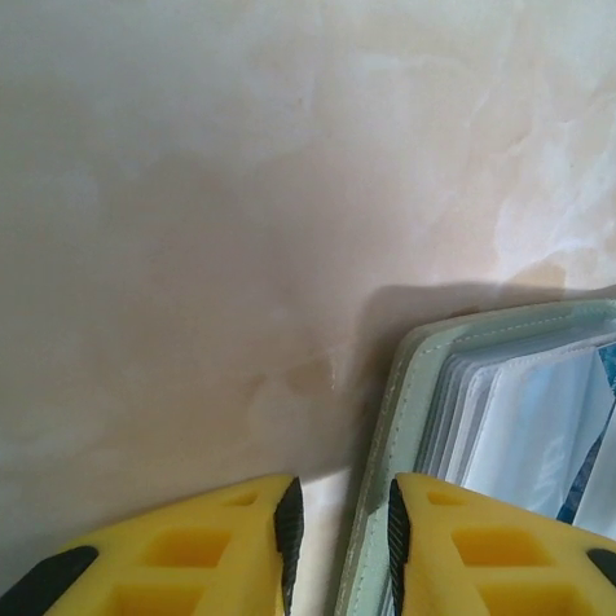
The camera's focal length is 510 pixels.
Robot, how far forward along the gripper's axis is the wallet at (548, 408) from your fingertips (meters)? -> 0.026 m.
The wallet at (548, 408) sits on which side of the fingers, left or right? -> It's right for the wallet at (548, 408).
